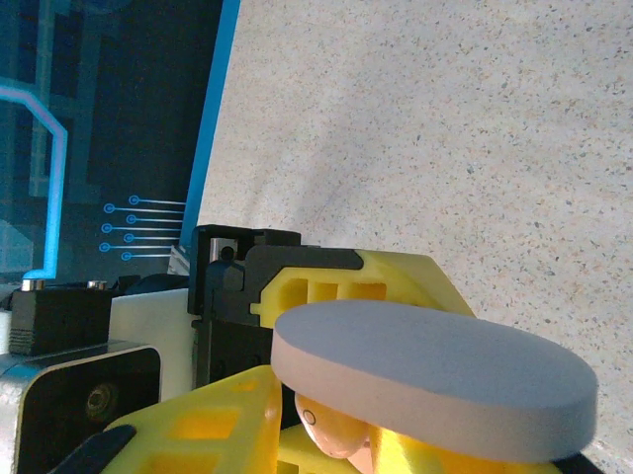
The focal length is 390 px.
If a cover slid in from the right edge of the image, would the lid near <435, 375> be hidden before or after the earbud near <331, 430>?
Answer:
before
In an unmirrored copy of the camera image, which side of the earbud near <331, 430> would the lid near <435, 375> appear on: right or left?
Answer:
right
